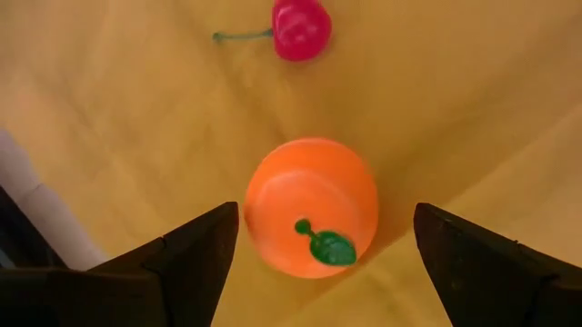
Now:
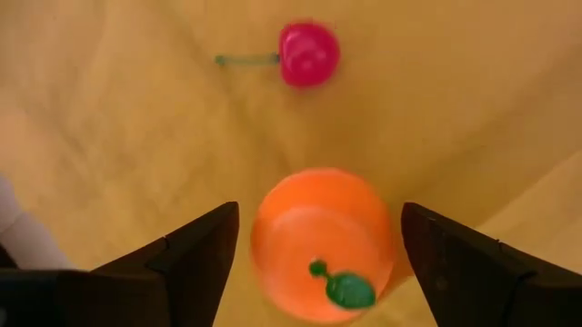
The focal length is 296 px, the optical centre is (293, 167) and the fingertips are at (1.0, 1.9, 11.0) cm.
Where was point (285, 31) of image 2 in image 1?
[277, 5]
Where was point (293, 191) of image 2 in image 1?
[283, 159]
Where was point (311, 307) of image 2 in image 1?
[297, 263]
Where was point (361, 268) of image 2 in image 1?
[343, 228]
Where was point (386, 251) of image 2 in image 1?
[370, 216]
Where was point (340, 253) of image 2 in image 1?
[323, 214]
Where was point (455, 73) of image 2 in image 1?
[444, 45]
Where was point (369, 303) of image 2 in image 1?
[351, 261]
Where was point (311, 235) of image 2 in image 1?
[298, 198]
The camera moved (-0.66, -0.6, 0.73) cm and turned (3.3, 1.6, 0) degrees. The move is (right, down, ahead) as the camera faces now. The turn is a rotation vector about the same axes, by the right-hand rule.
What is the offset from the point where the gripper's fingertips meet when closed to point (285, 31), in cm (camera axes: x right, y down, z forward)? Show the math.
In image 1: (277, 5)
Lens distortion: small
With the camera's turn undone = (277, 5) rotated by (-3.3, -1.6, 0) degrees = (269, 26)
Parallax in x = 269 - 285 = -16 px
Pixels from centre = 269 - 293 = -24 px
Depth = (focal length · move right - pixels from centre · move ahead) / parallax = (296 · (-0.66) - (-24) · 0.73) / (-16) = (-195.36 - (-17.52)) / (-16) = -177.84 / (-16) = 11.1 cm
Right of the camera = (x - centre x) · depth / focal length = (285 - 293) · 11.1 / 296 = -0.3 cm
Down from the camera = (y - centre y) · depth / focal length = (31 - 167) · 11.1 / 296 = -5.1 cm
Offset = (right, down, depth) - fingertips = (-0.3, -5.1, 11.1) - (1.0, 1.9, 11.0) = (-1.3, -7.0, 0.1) cm
Would the fingertips close on that exact spot? no
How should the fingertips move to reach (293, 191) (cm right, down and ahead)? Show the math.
In image 1: (283, 159)
Lens distortion: small
With the camera's turn undone = (283, 159) rotated by (-3.3, -1.6, 0) degrees = (275, 176)
Parallax in x = 275 - 293 = -18 px
Pixels from centre = 275 - 293 = -18 px
Depth = (focal length · move right - pixels from centre · move ahead) / parallax = (296 · (-0.66) - (-18) · 0.73) / (-18) = (-195.36 - (-13.14)) / (-18) = -182.22 / (-18) = 10.1 cm
Right of the camera = (x - centre x) · depth / focal length = (293 - 293) · 10.1 / 296 = 0.0 cm
Down from the camera = (y - centre y) · depth / focal length = (191 - 167) · 10.1 / 296 = 0.8 cm
Offset = (right, down, depth) - fingertips = (0.0, 0.8, 10.1) - (1.0, 1.9, 11.0) = (-1.0, -1.1, -0.9) cm
Would the fingertips close on that exact spot? maybe
